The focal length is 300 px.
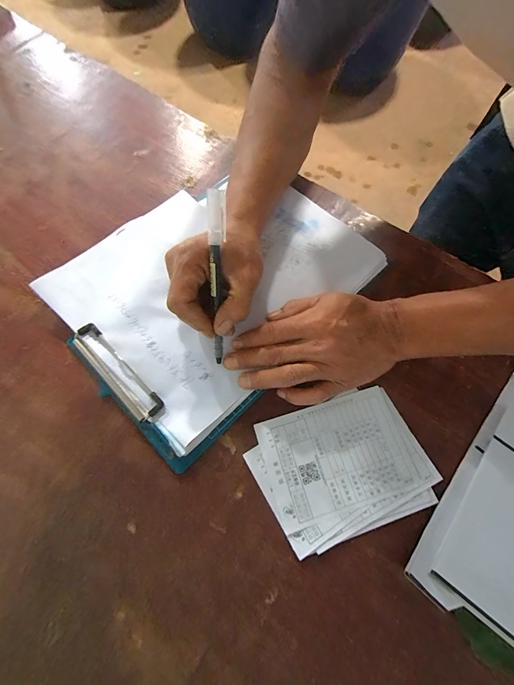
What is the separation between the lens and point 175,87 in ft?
4.907

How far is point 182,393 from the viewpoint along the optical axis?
0.936 feet

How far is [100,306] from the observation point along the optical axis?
0.309 m

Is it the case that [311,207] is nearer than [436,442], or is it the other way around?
[436,442]

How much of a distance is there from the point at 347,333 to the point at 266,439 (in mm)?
122

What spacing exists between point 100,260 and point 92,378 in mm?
128

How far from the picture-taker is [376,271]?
0.330m

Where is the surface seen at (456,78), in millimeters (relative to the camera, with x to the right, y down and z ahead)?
(867, -1151, 1291)

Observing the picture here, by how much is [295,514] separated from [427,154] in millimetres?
1601

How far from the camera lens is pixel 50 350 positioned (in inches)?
12.00

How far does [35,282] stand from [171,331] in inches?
5.50

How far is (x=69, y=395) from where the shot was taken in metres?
0.290

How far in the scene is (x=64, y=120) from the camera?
0.414 meters

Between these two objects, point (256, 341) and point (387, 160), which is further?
point (387, 160)

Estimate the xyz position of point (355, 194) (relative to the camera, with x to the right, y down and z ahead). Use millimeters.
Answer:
(436, -654, 1308)

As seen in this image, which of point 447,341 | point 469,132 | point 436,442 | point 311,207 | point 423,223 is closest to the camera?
point 447,341

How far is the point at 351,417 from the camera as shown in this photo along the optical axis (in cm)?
28.5

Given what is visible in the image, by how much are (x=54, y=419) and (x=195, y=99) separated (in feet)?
5.783

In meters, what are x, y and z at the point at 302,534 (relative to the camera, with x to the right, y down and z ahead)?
(0.038, 0.161, 0.248)

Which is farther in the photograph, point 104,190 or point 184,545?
point 104,190

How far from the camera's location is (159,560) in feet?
0.812

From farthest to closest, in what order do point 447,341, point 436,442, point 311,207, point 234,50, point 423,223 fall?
point 234,50, point 423,223, point 311,207, point 436,442, point 447,341

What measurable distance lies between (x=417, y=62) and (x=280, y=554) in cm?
196.5
